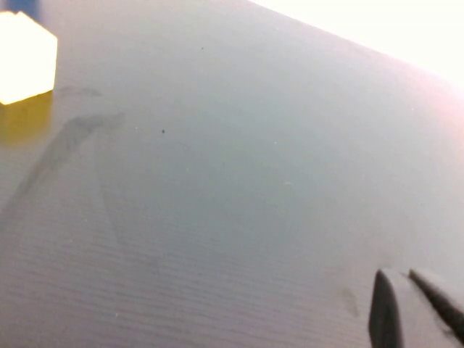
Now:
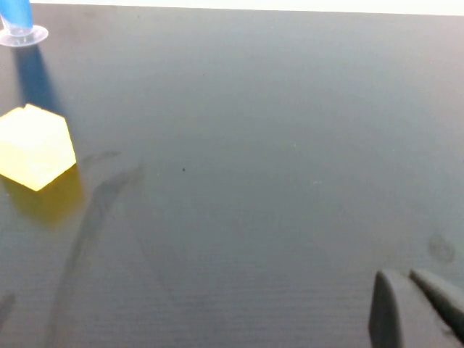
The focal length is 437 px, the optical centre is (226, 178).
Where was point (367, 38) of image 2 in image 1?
[360, 68]
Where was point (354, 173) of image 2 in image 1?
[324, 185]
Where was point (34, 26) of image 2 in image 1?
out of view
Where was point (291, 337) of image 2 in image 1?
[234, 320]
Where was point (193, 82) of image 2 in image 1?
[191, 51]
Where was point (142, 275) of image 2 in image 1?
[98, 220]
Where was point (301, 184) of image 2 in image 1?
[273, 180]
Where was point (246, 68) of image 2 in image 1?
[244, 56]
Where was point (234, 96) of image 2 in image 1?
[227, 78]
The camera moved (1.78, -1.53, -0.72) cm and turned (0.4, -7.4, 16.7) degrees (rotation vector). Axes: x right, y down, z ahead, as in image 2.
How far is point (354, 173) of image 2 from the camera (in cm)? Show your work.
Match in image 1: (324, 185)
Lens distortion: small
Without the rotation = (324, 185) rotated by (-0.4, 7.4, -16.7) degrees = (383, 150)
Disparity in x = 383 - 354 = 29 px
Pixels from centre = 383 - 226 = 157 px
Depth = (focal length · move right - pixels from centre · move ahead) / disparity = (437 · 1.78 - 157 · (-0.72)) / 29 = (777.86 - (-113.04)) / 29 = 890.9 / 29 = 30.7 cm
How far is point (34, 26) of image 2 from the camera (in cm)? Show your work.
Match in image 1: out of view, so can't triangulate
Depth by eye ≈ 48.0 cm
